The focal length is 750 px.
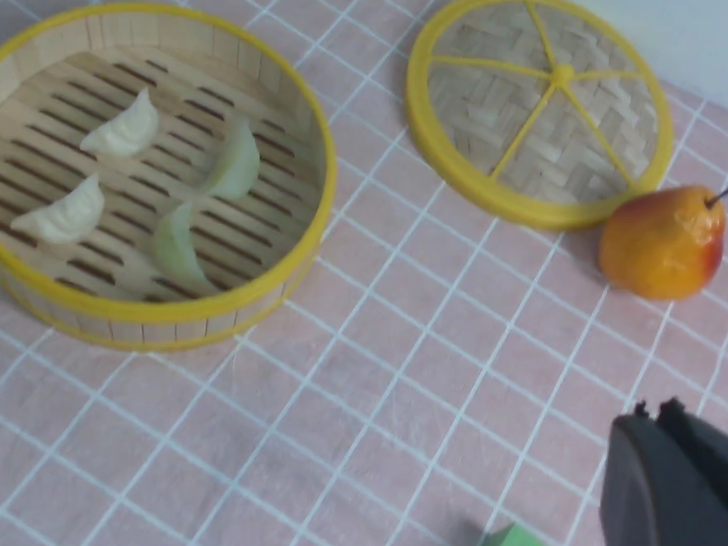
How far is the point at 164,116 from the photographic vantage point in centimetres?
50.7

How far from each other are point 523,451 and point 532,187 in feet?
0.63

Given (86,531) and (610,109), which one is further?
(610,109)

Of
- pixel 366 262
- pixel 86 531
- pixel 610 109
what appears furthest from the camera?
pixel 610 109

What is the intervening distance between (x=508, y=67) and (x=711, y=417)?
297mm

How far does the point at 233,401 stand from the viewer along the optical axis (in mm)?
462

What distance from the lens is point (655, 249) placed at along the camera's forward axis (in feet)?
1.67

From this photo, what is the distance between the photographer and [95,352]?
17.98 inches

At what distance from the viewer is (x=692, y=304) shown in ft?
1.85

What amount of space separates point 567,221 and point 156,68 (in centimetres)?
31.2

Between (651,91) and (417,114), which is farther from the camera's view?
(651,91)

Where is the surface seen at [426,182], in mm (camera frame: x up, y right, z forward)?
(68, 47, 561)

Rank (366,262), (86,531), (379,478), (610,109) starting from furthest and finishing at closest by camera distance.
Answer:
(610,109) > (366,262) > (379,478) > (86,531)

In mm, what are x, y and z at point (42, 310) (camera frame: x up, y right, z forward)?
(-22, -189, 439)

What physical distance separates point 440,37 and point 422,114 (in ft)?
0.25

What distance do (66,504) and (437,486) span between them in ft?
0.72

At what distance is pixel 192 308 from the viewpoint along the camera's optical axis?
0.41m

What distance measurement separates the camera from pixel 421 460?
471 millimetres

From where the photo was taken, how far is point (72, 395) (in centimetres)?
44.3

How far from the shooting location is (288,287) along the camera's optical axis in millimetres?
474

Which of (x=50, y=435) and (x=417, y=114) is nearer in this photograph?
(x=50, y=435)

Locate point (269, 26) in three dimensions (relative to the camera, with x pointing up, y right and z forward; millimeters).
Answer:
(192, -74, 589)

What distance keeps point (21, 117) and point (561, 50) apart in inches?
15.83
